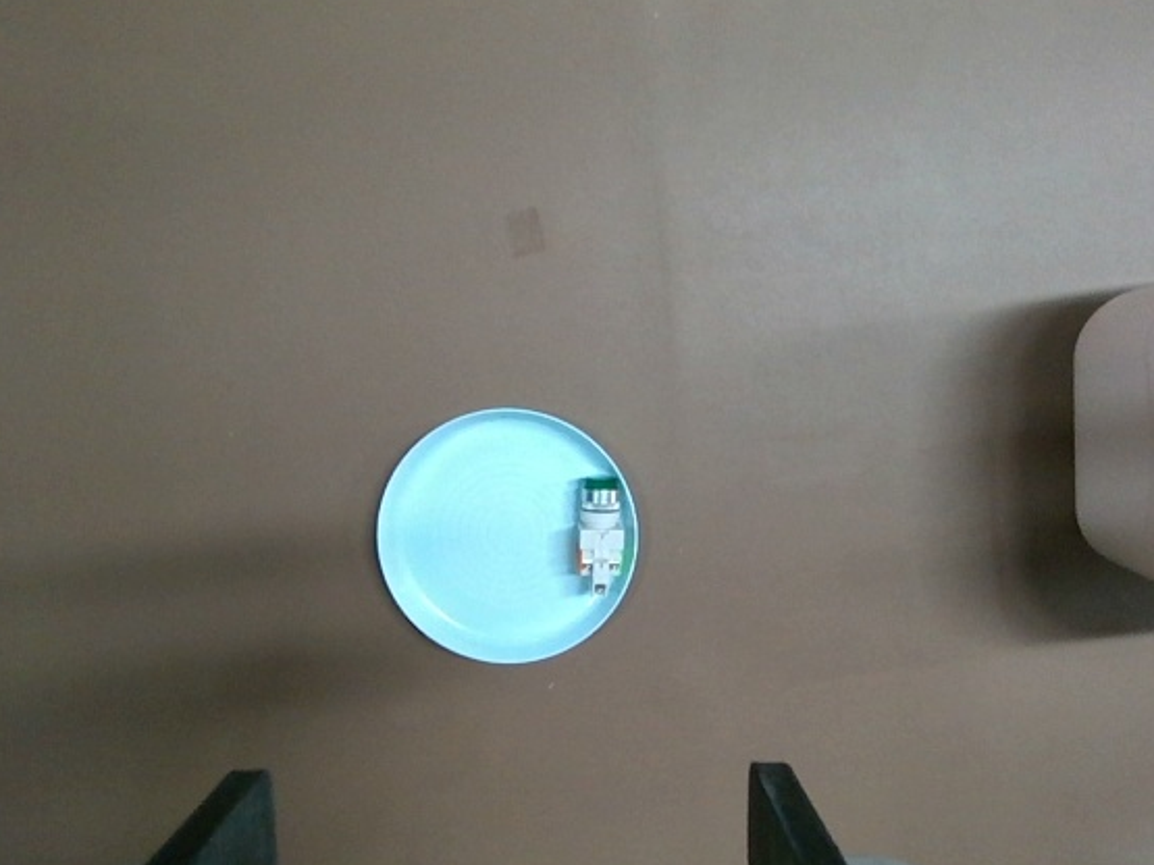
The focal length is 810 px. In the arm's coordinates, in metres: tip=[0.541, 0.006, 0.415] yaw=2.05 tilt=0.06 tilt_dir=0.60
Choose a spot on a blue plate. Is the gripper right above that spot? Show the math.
Blue plate: pixel (477, 535)
Spot straight below the gripper: (547, 479)
Gap right in the picture ≈ -0.053 m
Gap up in the picture ≈ -0.040 m
Picture right, in the arm's axes = (cos(yaw), sin(yaw)) = (cos(2.05), sin(2.05)) = (-0.461, 0.887)
Picture up, in the arm's axes = (-sin(yaw), cos(yaw)) = (-0.887, -0.461)
Move = gap right * picture right + gap up * picture up = -0.053 * (-0.461, 0.887) + (-0.040) * (-0.887, -0.461) = (0.060, -0.029) m
Target = tip + move = (0.541, 0.006) + (0.060, -0.029) = (0.601, -0.023) m
Distance to move = sqrt(0.060^2 + (-0.029)^2) = 0.067 m
Lined up (within 0.02 m)? 0.067 >= 0.02, so no
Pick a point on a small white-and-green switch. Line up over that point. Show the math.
Small white-and-green switch: pixel (599, 539)
Spot straight below the gripper: (547, 479)
Gap right in the picture ≈ 0.036 m
Gap up in the picture ≈ -0.038 m
Picture right, in the arm's axes = (cos(yaw), sin(yaw)) = (cos(2.05), sin(2.05)) = (-0.461, 0.887)
Picture up, in the arm's axes = (-sin(yaw), cos(yaw)) = (-0.887, -0.461)
Move = gap right * picture right + gap up * picture up = 0.036 * (-0.461, 0.887) + (-0.038) * (-0.887, -0.461) = (0.017, 0.049) m
Target = tip + move = (0.541, 0.006) + (0.017, 0.049) = (0.558, 0.055) m
Distance to move = sqrt(0.017^2 + 0.049^2) = 0.052 m
Lined up already (within 0.02 m)? 0.052 >= 0.02, so no
